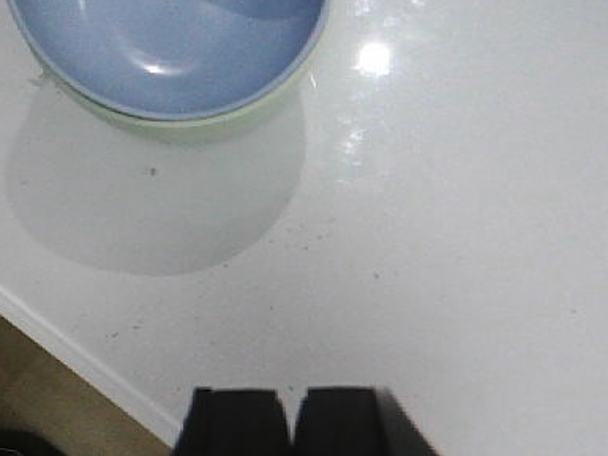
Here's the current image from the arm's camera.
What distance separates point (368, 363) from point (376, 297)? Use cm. 3.1
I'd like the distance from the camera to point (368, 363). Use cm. 34.8
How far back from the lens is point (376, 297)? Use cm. 35.9
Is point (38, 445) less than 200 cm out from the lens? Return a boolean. true
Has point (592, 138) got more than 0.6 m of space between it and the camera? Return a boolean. false
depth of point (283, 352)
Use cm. 34.7
